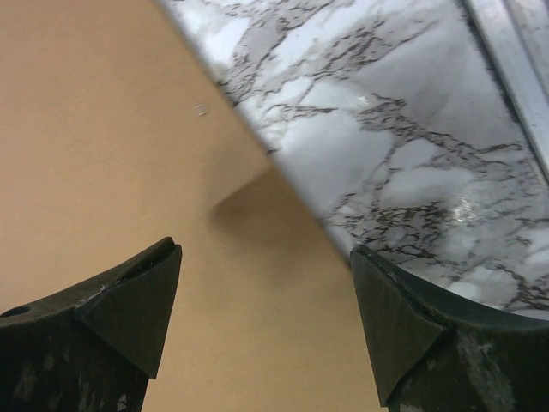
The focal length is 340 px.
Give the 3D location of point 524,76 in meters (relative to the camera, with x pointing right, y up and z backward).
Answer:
(0.084, 0.044, -0.112)

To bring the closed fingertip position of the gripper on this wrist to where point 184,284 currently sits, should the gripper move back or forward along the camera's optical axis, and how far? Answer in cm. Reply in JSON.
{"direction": "forward", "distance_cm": 4.1}

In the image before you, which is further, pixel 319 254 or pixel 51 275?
pixel 51 275

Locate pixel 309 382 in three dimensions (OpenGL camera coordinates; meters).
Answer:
(0.018, -0.097, -0.186)

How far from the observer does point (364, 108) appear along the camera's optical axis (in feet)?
0.432

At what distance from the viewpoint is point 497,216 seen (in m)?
0.130

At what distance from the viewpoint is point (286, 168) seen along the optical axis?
149 mm

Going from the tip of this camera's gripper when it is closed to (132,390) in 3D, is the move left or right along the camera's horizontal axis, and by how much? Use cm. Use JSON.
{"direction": "left", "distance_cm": 3.9}

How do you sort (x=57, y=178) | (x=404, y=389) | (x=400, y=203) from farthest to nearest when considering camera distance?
(x=57, y=178) → (x=400, y=203) → (x=404, y=389)

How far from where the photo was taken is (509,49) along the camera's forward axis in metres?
0.111

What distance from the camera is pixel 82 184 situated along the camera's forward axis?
7.41 inches

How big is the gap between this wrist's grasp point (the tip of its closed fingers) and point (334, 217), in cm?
3.5

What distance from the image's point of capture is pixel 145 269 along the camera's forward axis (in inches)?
4.42

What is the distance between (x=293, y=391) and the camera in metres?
0.192

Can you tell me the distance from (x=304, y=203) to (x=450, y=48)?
0.265 feet

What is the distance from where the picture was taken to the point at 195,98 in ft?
0.496

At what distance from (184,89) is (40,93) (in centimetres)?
8.7

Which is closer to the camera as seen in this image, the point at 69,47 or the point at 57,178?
the point at 69,47

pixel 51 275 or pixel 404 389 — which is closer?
pixel 404 389

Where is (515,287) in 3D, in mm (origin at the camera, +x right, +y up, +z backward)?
(98, -33, -137)

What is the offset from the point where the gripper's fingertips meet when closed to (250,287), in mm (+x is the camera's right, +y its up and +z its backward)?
(-8, -22, -27)

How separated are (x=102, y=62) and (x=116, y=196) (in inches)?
2.67

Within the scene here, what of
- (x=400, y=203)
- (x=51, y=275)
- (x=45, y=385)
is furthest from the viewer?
(x=51, y=275)

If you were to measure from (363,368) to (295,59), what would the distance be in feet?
0.498

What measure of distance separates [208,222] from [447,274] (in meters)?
0.113

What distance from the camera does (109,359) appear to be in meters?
0.088

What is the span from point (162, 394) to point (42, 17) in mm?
233
